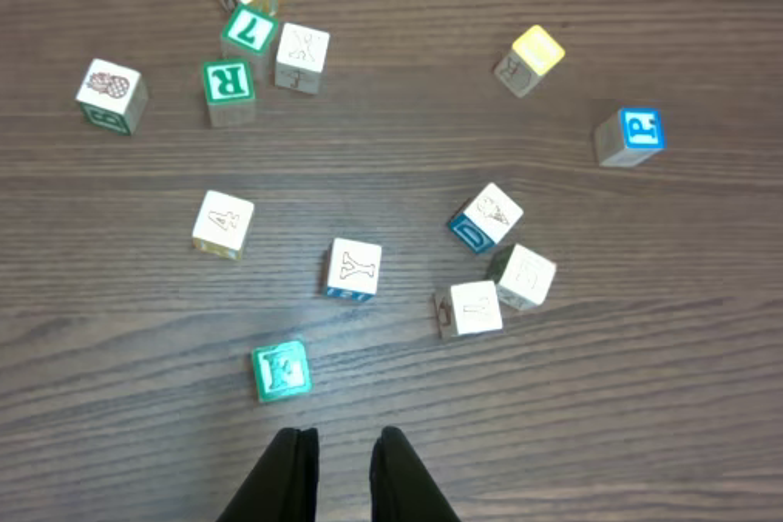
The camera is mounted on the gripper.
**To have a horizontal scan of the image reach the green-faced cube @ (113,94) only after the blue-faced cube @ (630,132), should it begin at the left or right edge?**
Right.

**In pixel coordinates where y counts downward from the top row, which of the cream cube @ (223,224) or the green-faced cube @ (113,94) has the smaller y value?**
The green-faced cube.

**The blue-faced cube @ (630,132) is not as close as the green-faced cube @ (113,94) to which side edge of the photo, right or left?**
Left.

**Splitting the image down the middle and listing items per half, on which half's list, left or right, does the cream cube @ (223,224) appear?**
Left.

